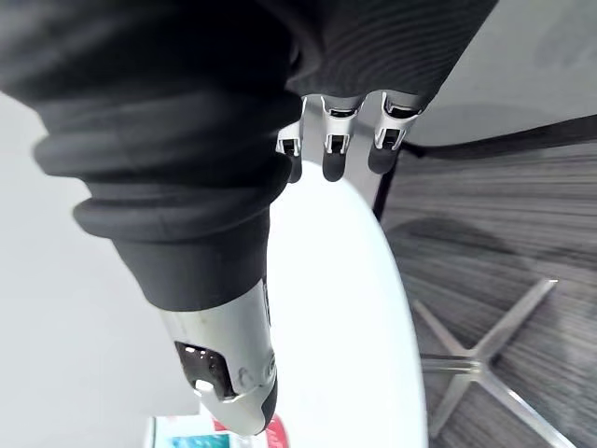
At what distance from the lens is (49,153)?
0.049 metres

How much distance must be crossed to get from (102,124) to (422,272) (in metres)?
0.899

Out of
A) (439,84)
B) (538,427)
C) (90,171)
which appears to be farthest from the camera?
(538,427)

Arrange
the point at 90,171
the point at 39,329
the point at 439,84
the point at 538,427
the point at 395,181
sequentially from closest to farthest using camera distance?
the point at 90,171, the point at 439,84, the point at 538,427, the point at 39,329, the point at 395,181

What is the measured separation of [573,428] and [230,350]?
0.706 metres

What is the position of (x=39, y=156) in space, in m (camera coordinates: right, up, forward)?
(-0.045, 0.014, 0.050)

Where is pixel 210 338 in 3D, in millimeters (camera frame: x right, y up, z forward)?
(-19, -25, 67)

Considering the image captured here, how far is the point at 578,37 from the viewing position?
0.278 metres

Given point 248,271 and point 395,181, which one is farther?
point 395,181

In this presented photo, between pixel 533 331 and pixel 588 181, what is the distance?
31.1cm

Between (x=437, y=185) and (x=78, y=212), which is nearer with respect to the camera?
(x=78, y=212)

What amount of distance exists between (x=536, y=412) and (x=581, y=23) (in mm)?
622

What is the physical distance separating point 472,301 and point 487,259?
10.7 centimetres

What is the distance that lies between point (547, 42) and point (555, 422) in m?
0.611

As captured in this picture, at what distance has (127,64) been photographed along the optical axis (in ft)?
0.131

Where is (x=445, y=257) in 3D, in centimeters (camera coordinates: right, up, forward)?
(42.5, -6.1, 77.4)

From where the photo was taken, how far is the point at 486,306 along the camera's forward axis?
644 mm

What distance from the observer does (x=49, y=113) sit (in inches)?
1.79

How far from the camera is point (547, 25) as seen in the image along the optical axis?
0.276 metres

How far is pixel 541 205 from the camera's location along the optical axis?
596 millimetres

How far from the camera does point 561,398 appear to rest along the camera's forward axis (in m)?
0.491

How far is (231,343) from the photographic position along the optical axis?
7.0 cm
